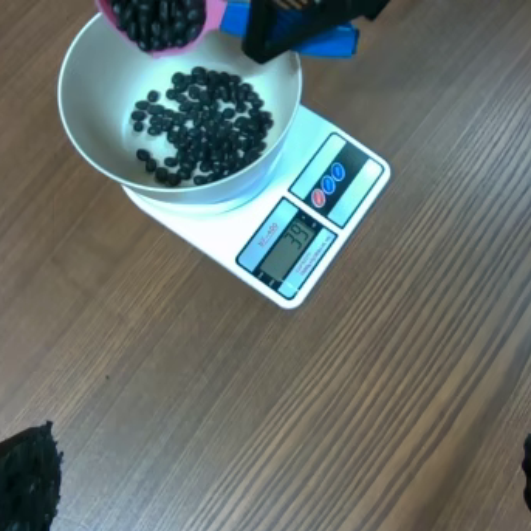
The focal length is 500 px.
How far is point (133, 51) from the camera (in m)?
0.388
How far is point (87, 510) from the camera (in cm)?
37.1
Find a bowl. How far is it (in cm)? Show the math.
Pixel: (110, 75)
Opposite edges: (59, 98), (286, 130)
Size in the image = √((286 − 59)² + (130 − 98)²) = 229 px
Actual size ≈ 16.1 cm
Distance from the camera = focal length × actual size ÷ size in the image = 500 × 16.1 ÷ 229 = 35.2 cm
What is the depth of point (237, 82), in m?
0.412
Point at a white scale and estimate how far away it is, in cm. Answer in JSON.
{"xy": [273, 234], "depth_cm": 40.2}
